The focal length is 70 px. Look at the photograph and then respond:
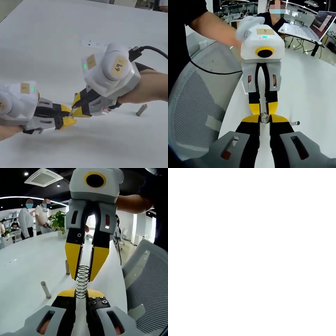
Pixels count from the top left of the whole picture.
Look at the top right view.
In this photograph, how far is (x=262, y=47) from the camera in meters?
0.088

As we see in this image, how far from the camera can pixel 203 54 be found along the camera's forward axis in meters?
0.180

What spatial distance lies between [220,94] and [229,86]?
49 mm

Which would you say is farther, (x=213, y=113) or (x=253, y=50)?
(x=213, y=113)

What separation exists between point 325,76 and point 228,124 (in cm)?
55.4

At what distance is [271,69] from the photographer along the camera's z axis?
14.3 cm

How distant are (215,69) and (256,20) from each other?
19.6cm

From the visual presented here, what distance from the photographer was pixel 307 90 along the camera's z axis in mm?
245

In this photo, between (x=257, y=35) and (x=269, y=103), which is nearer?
(x=257, y=35)

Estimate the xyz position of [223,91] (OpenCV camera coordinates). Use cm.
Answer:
(-10.6, 2.7, 25.5)

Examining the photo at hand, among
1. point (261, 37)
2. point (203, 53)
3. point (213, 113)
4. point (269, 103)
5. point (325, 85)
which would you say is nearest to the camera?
point (261, 37)

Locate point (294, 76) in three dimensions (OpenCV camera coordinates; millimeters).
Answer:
(191, -34, 292)

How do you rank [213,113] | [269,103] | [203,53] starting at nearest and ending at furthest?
[269,103], [203,53], [213,113]

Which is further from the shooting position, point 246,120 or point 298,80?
point 298,80

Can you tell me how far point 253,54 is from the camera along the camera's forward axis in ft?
0.343

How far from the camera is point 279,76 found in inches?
5.59

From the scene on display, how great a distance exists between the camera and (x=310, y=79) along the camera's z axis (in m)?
0.274

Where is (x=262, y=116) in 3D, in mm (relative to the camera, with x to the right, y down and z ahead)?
(16, 54, 115)

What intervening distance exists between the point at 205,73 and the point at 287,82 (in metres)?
0.300

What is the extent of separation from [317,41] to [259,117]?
0.454 m

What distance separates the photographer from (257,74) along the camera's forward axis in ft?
0.471

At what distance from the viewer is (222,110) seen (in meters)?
0.249

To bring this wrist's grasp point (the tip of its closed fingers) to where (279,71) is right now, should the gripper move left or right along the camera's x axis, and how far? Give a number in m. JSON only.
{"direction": "right", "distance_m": 0.033}

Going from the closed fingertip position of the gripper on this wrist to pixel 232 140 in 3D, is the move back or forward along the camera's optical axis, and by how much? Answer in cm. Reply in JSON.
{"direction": "back", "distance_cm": 7.5}

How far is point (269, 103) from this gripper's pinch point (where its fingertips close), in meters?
0.028

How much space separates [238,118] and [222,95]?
9.7 centimetres

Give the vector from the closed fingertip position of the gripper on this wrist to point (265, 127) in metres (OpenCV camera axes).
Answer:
(0.016, 0.073, 0.069)
